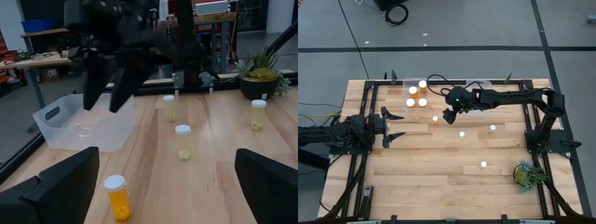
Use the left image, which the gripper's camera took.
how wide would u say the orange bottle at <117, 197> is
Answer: 2.2cm
